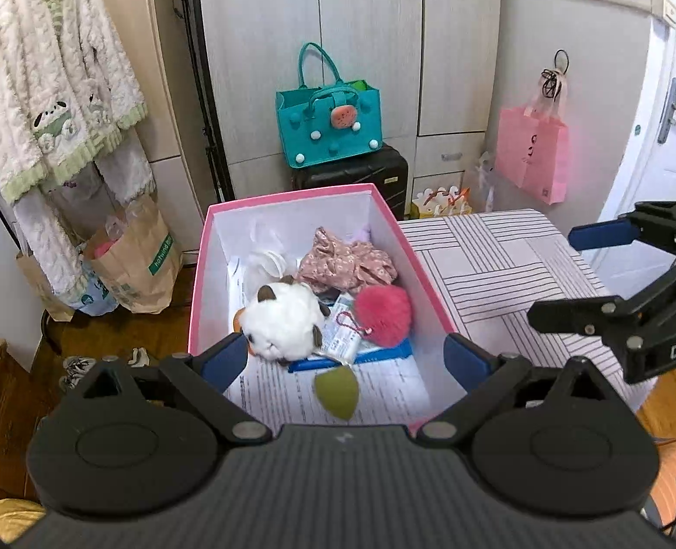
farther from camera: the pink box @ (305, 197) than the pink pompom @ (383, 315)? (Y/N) Y
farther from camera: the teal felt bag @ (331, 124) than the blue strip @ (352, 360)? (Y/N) Y
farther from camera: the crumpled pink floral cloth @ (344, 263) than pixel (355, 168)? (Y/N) N
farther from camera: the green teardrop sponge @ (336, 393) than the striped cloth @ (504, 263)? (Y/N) N
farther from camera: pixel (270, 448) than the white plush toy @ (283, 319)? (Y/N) N
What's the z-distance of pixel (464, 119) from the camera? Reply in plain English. From the lens, pixel (464, 119) is about 1.119 metres away.
